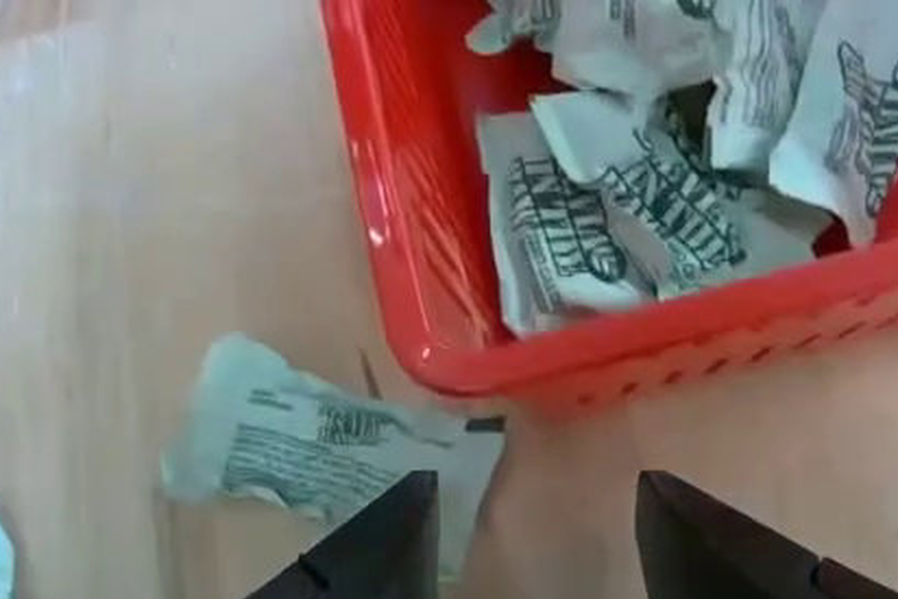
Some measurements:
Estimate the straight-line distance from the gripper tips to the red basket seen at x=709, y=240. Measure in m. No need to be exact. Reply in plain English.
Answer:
From the fingertips, the distance to the red basket seen at x=709, y=240 comes to 0.05 m.
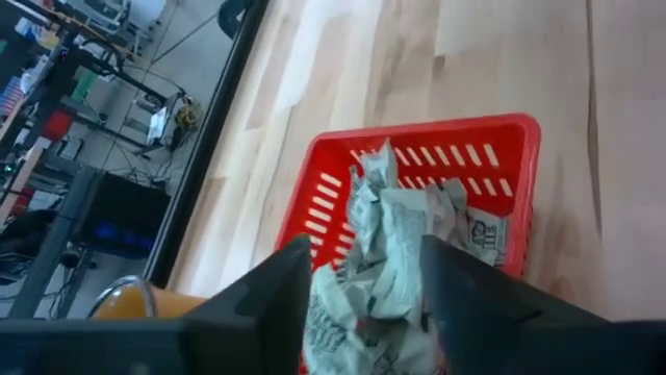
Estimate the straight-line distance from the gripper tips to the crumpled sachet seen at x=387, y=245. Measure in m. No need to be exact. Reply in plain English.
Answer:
From the fingertips, the distance to the crumpled sachet seen at x=387, y=245 comes to 0.03 m.
